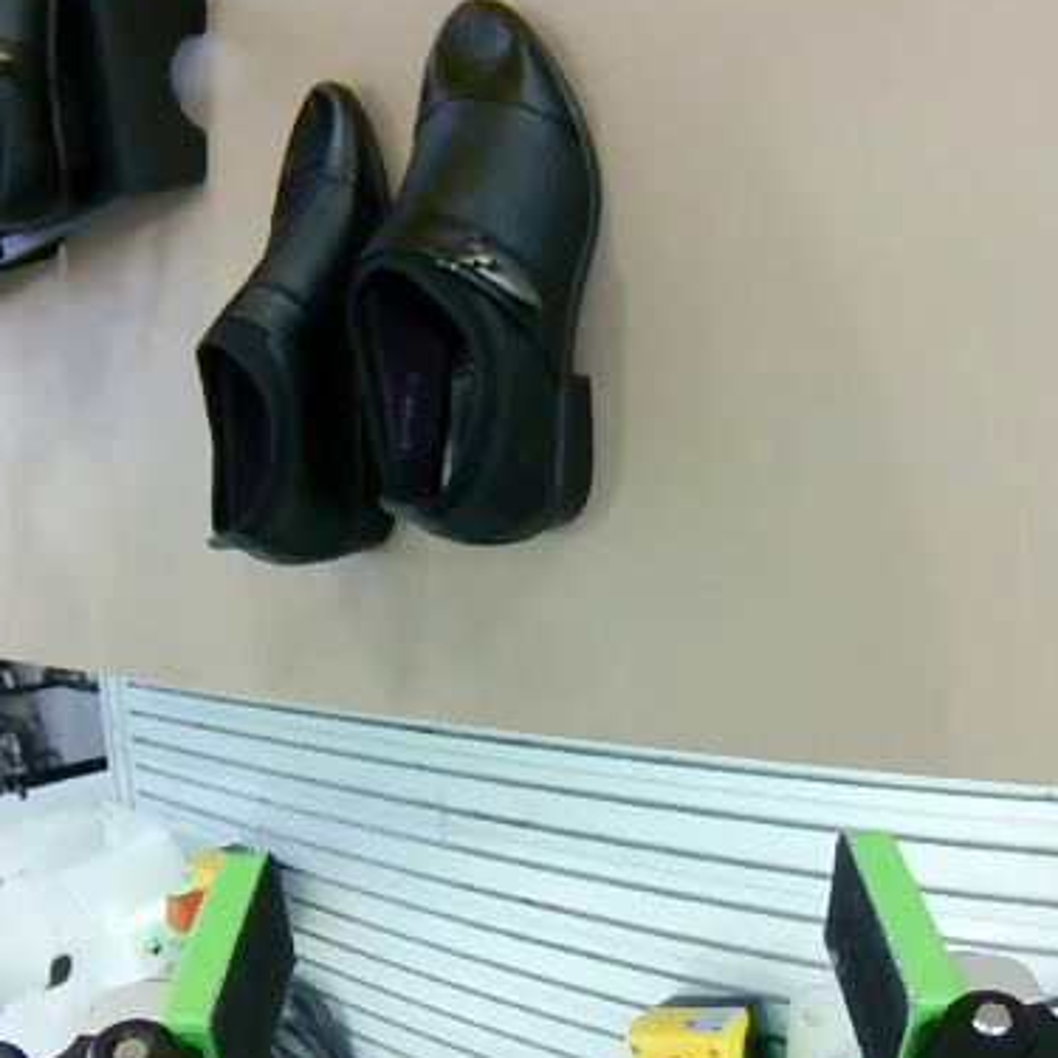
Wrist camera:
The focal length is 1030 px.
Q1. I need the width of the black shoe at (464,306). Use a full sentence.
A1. In reality, the black shoe at (464,306) is 10.1 cm wide.

